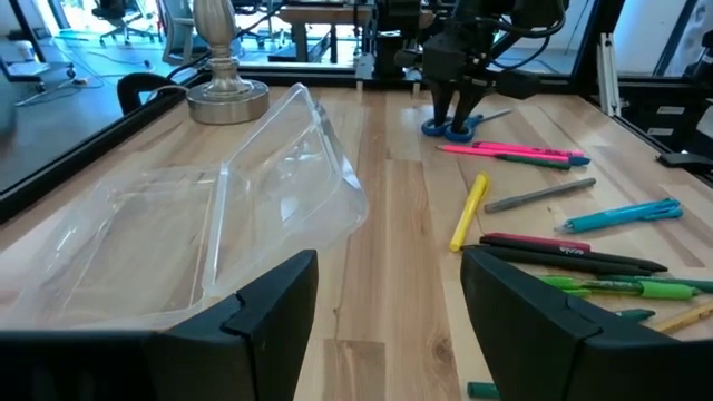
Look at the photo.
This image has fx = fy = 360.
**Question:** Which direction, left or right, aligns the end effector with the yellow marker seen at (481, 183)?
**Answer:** right

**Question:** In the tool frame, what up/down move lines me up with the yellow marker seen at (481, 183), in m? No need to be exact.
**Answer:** 0.06 metres down

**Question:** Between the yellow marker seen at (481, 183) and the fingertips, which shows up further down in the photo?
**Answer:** the fingertips

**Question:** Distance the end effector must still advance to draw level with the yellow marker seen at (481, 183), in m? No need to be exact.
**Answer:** 0.27 metres

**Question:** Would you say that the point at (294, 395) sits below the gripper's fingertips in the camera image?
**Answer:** yes

